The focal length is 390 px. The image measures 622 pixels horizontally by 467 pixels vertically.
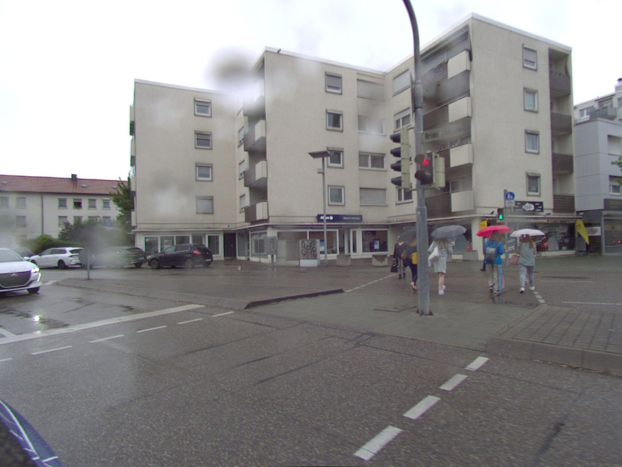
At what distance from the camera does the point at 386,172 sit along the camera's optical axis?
3089 centimetres

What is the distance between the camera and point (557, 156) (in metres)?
26.2

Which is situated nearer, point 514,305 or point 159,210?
point 514,305

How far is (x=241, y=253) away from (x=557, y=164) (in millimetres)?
25532

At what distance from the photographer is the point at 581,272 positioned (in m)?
15.5

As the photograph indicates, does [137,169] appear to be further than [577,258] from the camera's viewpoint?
Yes

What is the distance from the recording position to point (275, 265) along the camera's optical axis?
22.6 metres

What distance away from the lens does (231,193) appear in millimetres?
34830

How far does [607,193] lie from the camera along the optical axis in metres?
25.8

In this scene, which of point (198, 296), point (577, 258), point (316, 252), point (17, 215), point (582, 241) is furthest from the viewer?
point (17, 215)

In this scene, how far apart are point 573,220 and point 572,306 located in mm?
20858

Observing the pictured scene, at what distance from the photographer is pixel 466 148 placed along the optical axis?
23.0 meters

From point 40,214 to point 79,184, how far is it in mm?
7754

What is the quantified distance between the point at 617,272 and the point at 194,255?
20.7m

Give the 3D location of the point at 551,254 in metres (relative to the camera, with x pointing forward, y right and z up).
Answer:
(25.52, 16.14, -1.39)

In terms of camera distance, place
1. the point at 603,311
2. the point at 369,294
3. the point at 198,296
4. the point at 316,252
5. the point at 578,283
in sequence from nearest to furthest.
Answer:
1. the point at 603,311
2. the point at 198,296
3. the point at 369,294
4. the point at 578,283
5. the point at 316,252

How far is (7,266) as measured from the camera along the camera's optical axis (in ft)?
38.5

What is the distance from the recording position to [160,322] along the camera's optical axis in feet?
105

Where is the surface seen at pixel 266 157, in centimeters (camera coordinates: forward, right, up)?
(3161, -364, 597)

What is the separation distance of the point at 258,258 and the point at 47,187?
4852 cm

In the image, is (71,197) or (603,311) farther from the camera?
(71,197)

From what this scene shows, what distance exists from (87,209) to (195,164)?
120 feet

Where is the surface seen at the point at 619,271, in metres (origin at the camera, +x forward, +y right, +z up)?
(15.61, 12.76, -1.52)
